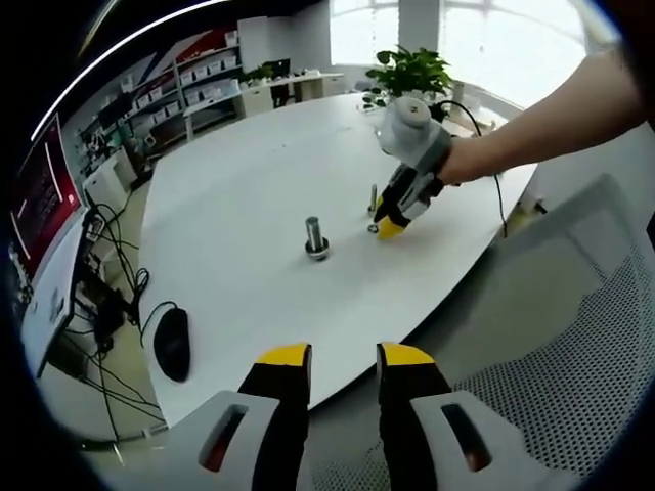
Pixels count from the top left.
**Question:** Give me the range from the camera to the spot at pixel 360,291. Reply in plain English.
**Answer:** I'd estimate 11.4 inches.

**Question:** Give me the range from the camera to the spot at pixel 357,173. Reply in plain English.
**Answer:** I'd estimate 18.7 inches.

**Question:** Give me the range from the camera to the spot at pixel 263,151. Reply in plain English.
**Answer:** I'd estimate 23.1 inches.

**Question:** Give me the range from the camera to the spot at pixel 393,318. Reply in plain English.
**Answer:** I'd estimate 10.3 inches.

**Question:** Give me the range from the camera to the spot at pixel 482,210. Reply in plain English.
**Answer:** I'd estimate 15.4 inches.

